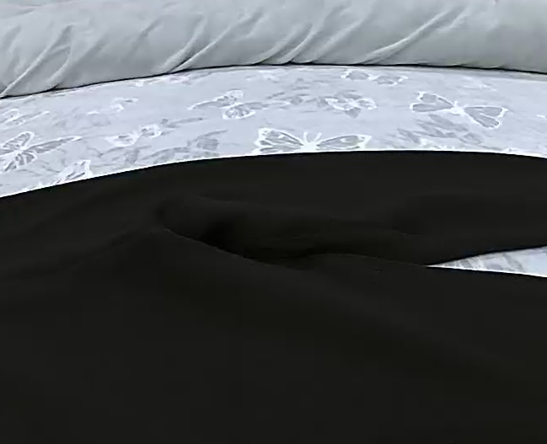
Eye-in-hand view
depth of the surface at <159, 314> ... 0.31 m
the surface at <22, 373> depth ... 0.27 m
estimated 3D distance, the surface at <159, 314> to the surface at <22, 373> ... 0.09 m
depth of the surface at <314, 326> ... 0.30 m
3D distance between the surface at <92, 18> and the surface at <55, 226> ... 0.67 m
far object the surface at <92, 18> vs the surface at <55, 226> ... the surface at <92, 18>
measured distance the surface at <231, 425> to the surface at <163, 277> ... 0.11 m
